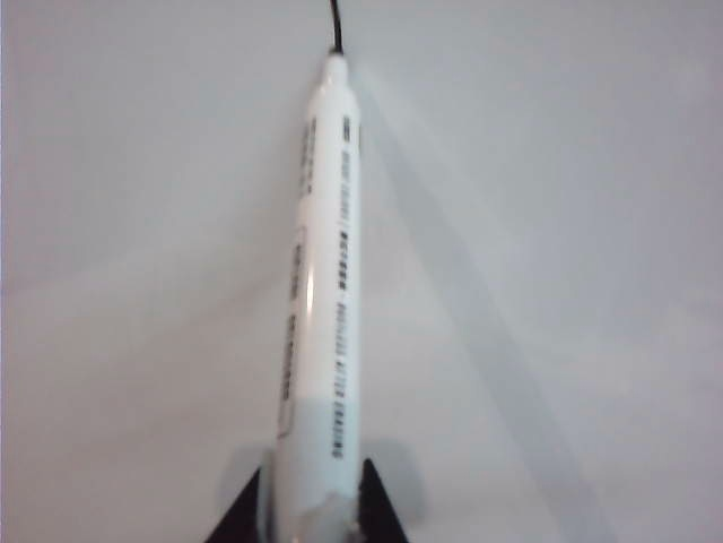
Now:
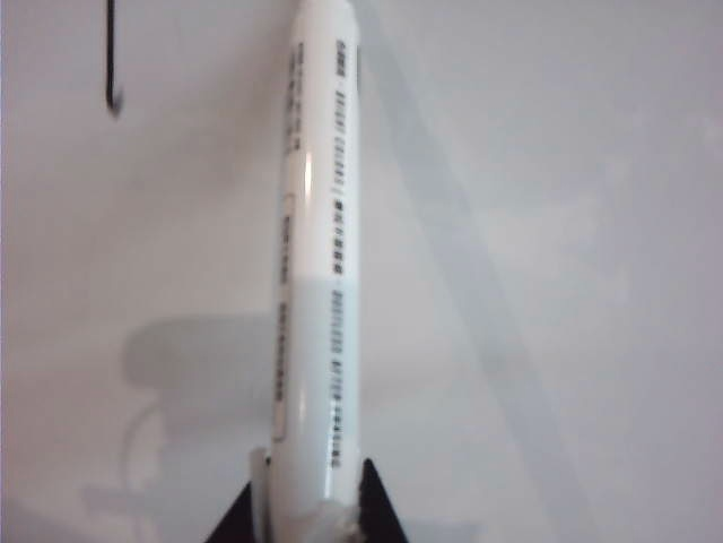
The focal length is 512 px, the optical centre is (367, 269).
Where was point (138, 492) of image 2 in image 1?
out of view
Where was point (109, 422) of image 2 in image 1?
out of view
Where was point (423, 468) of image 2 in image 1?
out of view
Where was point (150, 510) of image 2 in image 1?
out of view
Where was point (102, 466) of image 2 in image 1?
out of view
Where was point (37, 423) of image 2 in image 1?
out of view
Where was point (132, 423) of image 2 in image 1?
out of view
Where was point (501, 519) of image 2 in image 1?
out of view
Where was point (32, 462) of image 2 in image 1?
out of view
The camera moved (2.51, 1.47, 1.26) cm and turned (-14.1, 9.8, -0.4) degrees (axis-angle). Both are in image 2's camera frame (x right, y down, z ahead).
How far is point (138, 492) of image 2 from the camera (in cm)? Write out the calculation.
Same point in image 1: out of view, so can't triangulate
Estimated depth ≈ 27.5 cm
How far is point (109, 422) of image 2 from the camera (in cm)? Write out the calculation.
Same point in image 1: out of view, so can't triangulate
Estimated depth ≈ 25.0 cm
